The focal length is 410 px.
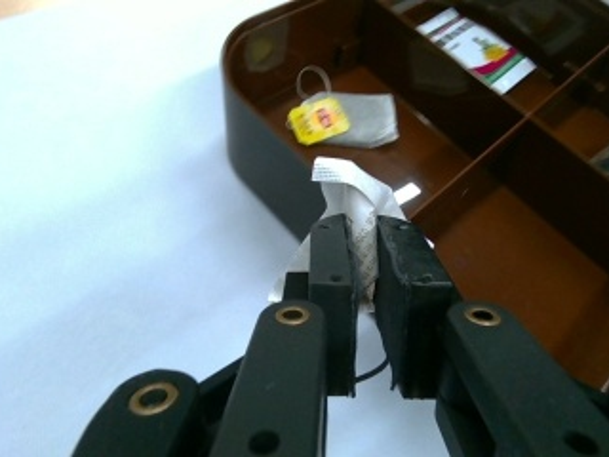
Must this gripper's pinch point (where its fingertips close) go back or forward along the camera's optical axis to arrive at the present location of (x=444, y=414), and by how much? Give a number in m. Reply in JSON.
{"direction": "back", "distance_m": 0.040}

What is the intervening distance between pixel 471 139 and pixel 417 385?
8.11 inches

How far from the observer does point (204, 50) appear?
277mm

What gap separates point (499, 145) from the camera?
21.0cm

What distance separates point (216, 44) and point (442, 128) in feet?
0.528

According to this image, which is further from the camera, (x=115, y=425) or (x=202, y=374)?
(x=202, y=374)

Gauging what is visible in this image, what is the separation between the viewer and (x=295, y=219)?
0.206 metres

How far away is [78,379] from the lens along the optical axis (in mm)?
179

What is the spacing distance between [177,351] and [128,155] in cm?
11.3

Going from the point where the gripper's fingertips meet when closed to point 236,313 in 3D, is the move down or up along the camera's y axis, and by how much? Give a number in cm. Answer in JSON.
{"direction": "down", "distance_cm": 3.3}

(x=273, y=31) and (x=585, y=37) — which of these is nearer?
(x=273, y=31)

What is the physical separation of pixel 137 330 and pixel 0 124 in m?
0.143

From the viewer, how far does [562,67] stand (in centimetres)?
29.6

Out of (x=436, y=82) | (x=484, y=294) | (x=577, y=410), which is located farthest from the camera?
(x=436, y=82)

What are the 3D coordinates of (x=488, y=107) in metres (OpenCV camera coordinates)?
(0.104, -0.069, 0.228)

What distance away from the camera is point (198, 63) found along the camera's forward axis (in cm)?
27.2

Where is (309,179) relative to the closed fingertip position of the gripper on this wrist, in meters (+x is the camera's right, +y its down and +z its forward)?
(-0.013, -0.028, 0.059)

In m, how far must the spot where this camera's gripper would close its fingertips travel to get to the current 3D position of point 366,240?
0.005

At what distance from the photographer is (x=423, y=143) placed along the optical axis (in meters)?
0.258

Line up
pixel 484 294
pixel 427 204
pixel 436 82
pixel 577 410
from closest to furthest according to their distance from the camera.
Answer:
pixel 577 410 < pixel 427 204 < pixel 484 294 < pixel 436 82

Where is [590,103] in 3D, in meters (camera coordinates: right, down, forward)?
(0.212, -0.092, 0.292)

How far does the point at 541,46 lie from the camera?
0.300 metres

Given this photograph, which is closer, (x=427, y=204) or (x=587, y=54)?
(x=427, y=204)

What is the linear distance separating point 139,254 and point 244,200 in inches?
2.34

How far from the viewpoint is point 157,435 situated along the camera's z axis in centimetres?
5.1

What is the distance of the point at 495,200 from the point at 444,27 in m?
0.151

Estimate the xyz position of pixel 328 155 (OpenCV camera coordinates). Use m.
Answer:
(0.014, -0.043, 0.244)
